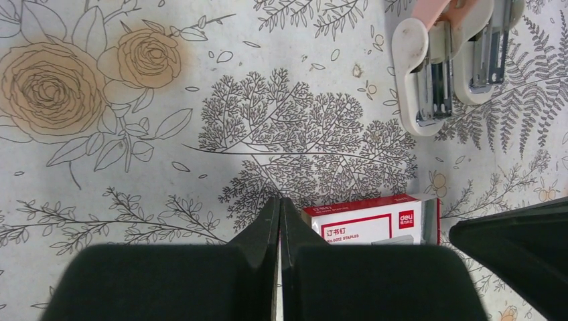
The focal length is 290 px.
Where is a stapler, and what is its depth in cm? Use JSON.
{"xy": [452, 28], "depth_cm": 14.9}
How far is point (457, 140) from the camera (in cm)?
18.9
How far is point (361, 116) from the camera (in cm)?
16.5
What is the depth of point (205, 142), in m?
0.14
